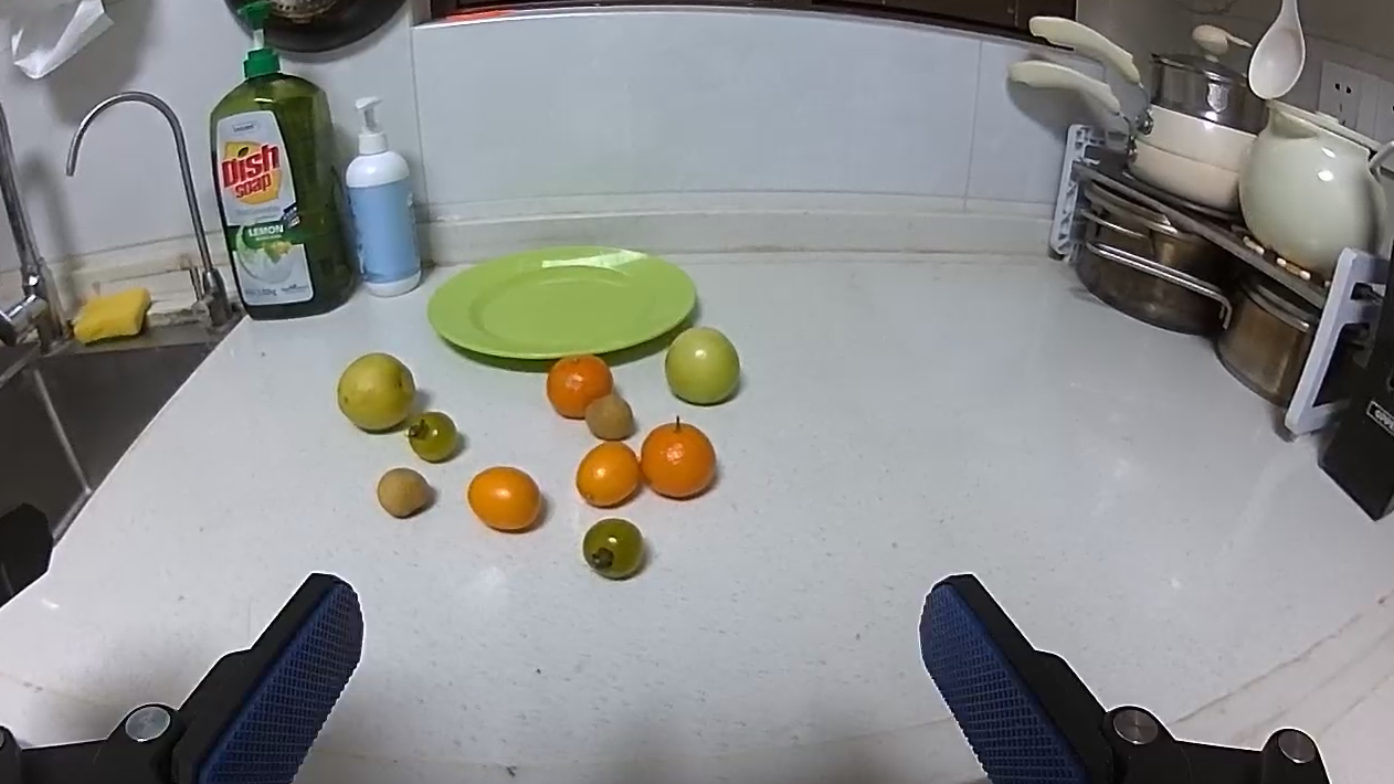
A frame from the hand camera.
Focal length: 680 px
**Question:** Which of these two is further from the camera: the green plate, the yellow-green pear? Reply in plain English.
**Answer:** Between the green plate and the yellow-green pear, the one lying at greater depth is the green plate.

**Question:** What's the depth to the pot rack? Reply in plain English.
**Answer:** The estimated depth of the pot rack from the camera is 45.3 cm.

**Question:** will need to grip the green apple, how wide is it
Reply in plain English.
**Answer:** The real-world width of the green apple is close to 4.8 cm.

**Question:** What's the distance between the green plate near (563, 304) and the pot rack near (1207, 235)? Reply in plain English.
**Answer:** The straight-line distance between the green plate and the pot rack is 60.1 cm.

